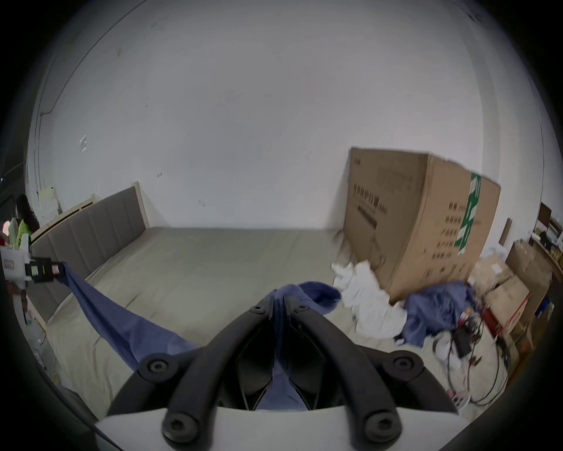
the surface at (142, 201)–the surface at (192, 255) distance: 78.0 cm
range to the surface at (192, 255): 76.2 cm
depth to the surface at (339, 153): 83.8 cm
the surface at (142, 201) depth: 101.5 cm
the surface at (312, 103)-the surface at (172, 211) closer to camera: The surface at (312, 103)
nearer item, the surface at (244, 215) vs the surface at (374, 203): The surface at (374, 203)
